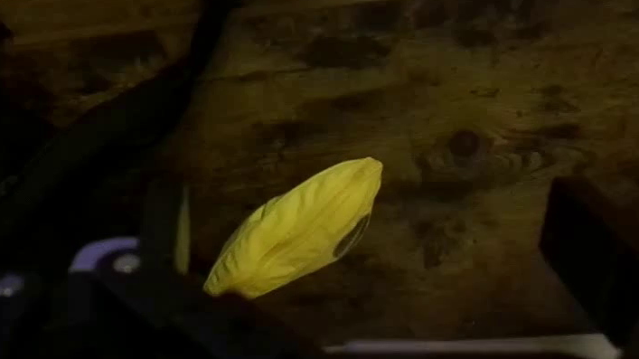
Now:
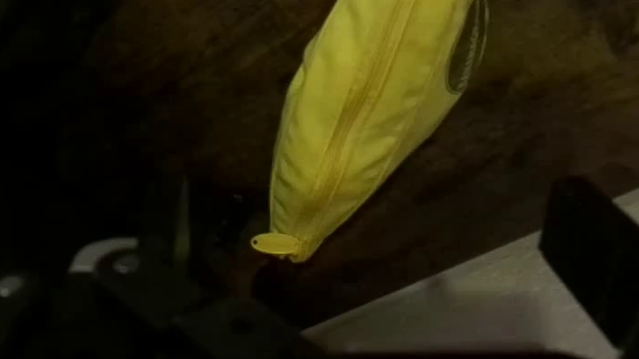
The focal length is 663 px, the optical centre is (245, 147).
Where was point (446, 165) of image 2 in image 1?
[315, 288]
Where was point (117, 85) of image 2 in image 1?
[151, 169]
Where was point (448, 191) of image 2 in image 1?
[310, 304]
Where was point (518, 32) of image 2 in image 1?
[381, 235]
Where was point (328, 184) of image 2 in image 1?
[250, 278]
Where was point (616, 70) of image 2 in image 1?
[423, 275]
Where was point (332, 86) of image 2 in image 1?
[275, 230]
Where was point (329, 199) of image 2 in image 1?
[246, 286]
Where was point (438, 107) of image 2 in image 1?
[324, 261]
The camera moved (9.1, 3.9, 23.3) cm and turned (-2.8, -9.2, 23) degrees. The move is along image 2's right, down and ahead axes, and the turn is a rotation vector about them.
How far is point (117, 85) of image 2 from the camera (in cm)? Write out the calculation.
In image 1: (151, 169)
Lens distortion: small
With the camera's turn undone = (151, 169) rotated by (2.8, 9.2, -23) degrees = (265, 151)
Parallax in x = 265 - 117 = 148 px
Pixels from centre = 265 - 245 = 20 px
Depth = (focal length * move right - pixels from centre * move ahead) / parallax = (663 * 9.1 - 20 * 23.3) / 148 = (6033.3 - 466) / 148 = 5567.3 / 148 = 37.6 cm
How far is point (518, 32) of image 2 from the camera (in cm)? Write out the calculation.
In image 1: (381, 235)
Lens distortion: small
With the camera's turn undone = (381, 235) rotated by (2.8, 9.2, -23) degrees = (512, 122)
Parallax in y = 122 - 32 = 90 px
Pixels from centre = 122 - 147 = -25 px
Depth = (focal length * move down - pixels from centre * move ahead) / parallax = (663 * 3.9 - (-25) * 23.3) / 90 = (2585.7 - (-582.5)) / 90 = 3168.2 / 90 = 35.2 cm
